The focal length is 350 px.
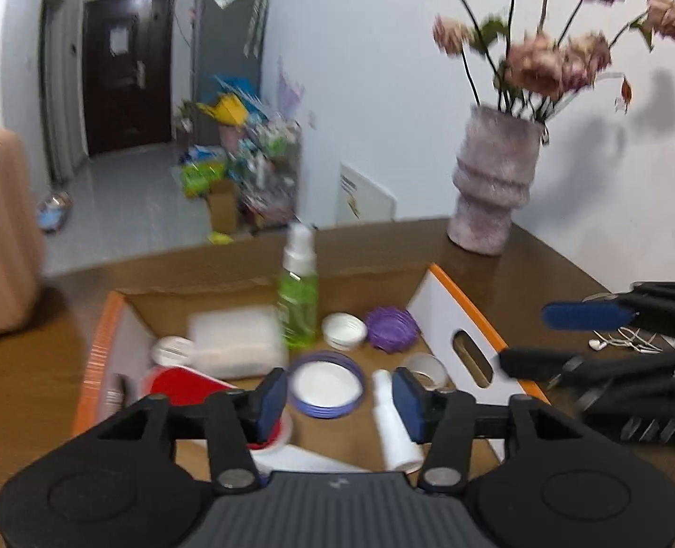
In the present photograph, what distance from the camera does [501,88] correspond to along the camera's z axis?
0.405 metres

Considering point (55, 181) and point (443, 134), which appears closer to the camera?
point (443, 134)

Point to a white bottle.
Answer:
(395, 427)

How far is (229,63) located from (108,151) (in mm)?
2363

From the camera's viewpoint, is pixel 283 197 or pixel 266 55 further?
pixel 266 55

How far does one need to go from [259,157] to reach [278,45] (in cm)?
89.7

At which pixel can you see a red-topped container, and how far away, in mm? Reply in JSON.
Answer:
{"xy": [182, 387], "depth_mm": 256}

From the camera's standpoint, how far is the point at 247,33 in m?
2.223

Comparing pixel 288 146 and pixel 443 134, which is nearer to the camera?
pixel 443 134

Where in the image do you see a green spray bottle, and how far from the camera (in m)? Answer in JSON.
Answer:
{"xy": [298, 304], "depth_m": 0.315}

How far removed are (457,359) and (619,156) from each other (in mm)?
502

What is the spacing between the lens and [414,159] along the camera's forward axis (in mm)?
1043

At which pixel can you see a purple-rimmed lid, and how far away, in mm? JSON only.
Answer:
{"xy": [326, 384], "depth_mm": 310}

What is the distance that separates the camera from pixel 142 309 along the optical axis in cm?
30.0

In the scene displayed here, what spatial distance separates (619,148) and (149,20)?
4594 millimetres

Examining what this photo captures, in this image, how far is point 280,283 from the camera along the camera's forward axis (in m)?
0.318

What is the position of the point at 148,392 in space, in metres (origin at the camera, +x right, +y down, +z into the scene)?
(-0.154, 0.094, 0.246)

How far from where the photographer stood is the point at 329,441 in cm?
26.3

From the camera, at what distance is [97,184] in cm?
272.3

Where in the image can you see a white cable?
(626, 340)

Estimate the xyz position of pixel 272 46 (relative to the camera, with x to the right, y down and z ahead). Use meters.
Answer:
(-0.470, -1.650, 2.133)

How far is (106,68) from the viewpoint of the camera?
297.8 cm

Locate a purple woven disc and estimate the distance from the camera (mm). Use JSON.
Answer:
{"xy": [392, 328], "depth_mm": 355}
